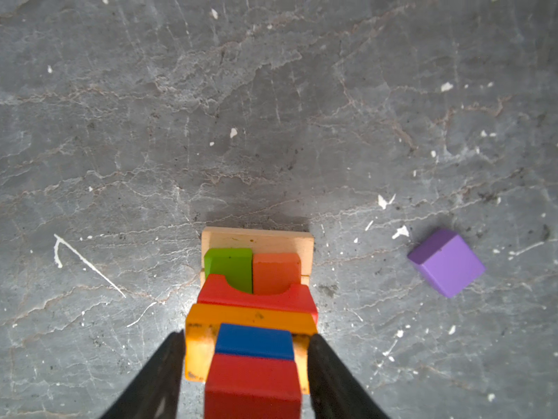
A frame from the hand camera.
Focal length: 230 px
Where in the image can you see a red block? Answer: (251, 384)
How far does the point at (194, 67) lie from the point of view of this shot (centimeters)? Answer: Around 14.8 centimetres.
Say the depth of the point at (446, 119). Measure in centimeters. Answer: Around 16.7 centimetres.
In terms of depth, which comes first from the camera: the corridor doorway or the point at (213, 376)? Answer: I don't see the corridor doorway anywhere in the frame.
Find the blue block. Give the pixel, then the depth in centimeters. Answer: (252, 341), 8.8 centimetres
Point to the tower. Answer: (255, 283)
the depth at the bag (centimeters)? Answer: I'd need a view that shows the bag, and this one doesn't.
Where in the image do you see a loose purple cube, and how far from the camera (in centimeters)? Answer: (446, 262), 16.6 centimetres
